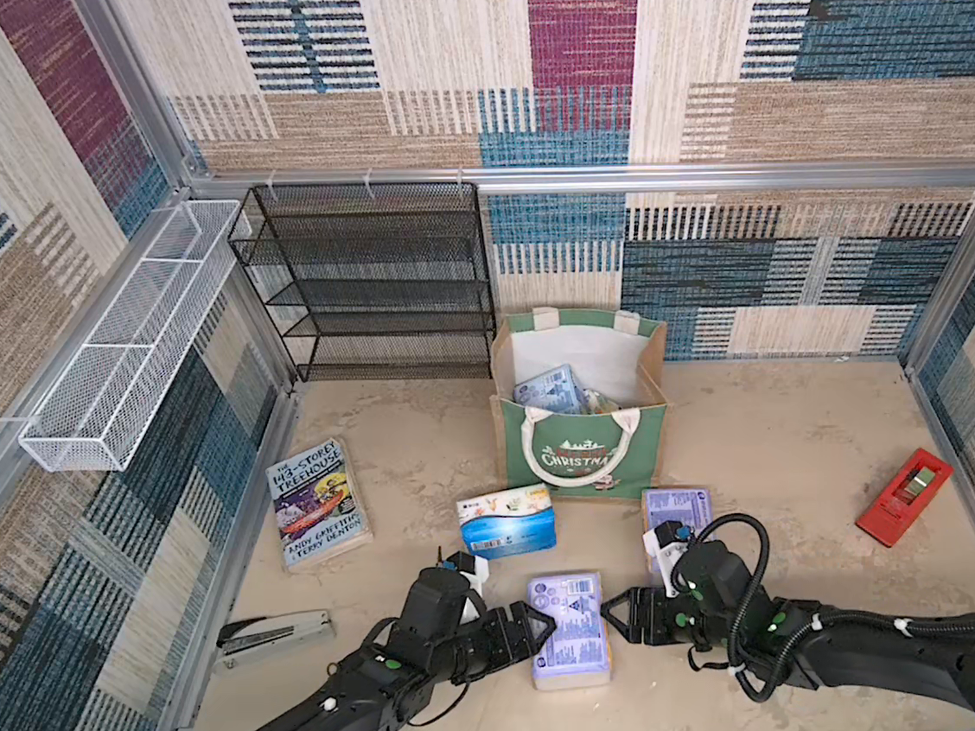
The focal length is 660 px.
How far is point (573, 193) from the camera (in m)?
1.007
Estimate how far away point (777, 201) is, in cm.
102.0
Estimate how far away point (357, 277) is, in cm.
111.7
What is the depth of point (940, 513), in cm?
103.4
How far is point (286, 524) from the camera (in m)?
1.002
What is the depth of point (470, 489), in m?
1.062
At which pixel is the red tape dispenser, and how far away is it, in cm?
(914, 485), 97.9 cm
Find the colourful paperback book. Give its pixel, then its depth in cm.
(320, 513), 100.7 cm
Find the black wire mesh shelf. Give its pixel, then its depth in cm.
(355, 276), 111.7 cm
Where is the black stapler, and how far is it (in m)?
(282, 637), 0.883 m
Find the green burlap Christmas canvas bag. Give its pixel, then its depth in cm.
(579, 401), 100.2 cm
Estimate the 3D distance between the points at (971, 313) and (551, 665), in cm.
89.3
